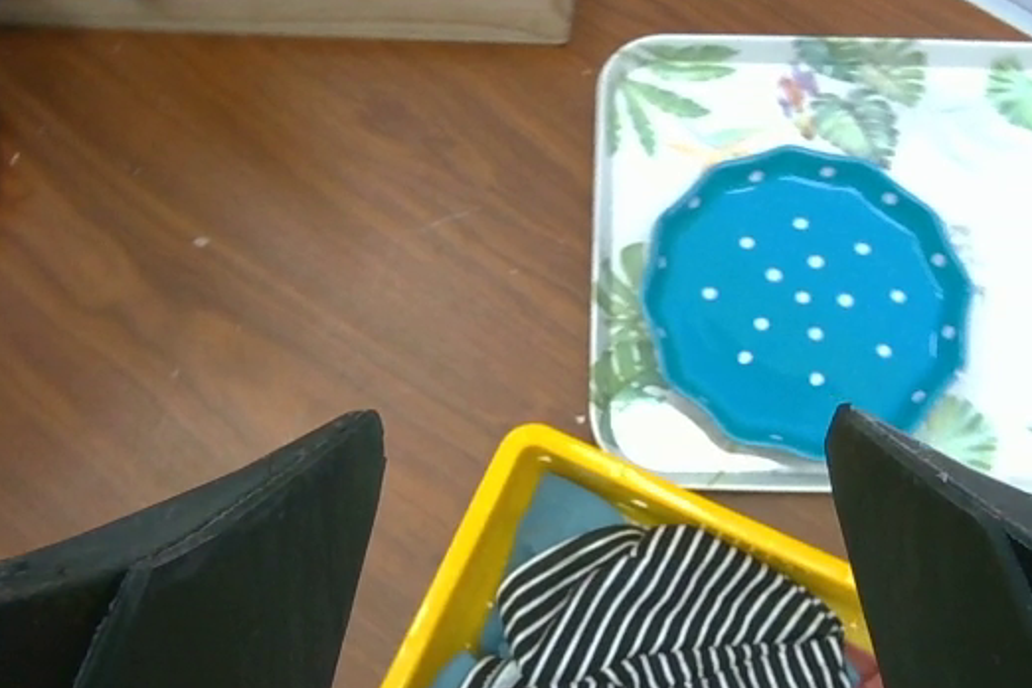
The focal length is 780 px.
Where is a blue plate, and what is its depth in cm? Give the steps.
Pixel: (807, 289)
Edge pixels: (656, 345), (953, 255)
Size in the image = √((953 - 656)² + (345 - 255)²) = 310 px
True size ≈ 19.0 cm
Distance = focal length × true size / size in the image = 780 × 19.0 / 310 = 47.8 cm
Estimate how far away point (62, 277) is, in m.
0.50
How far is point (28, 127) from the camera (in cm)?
53.2
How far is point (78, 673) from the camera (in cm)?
6.5
